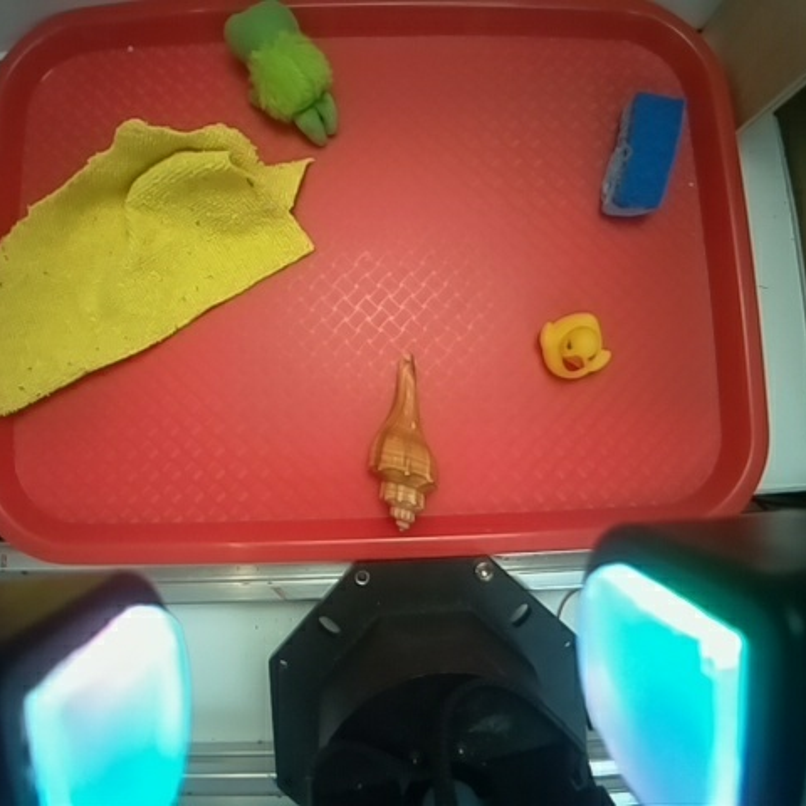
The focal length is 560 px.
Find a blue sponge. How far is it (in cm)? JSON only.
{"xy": [643, 151], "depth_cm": 29.1}
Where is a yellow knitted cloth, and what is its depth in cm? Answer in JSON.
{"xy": [113, 259], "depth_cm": 30.2}
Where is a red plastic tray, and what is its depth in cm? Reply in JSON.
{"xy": [548, 220], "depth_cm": 31.4}
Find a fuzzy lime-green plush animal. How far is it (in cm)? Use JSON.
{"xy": [281, 64], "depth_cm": 28.9}
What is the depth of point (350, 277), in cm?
30.8
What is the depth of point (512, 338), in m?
0.309
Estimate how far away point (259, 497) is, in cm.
30.0
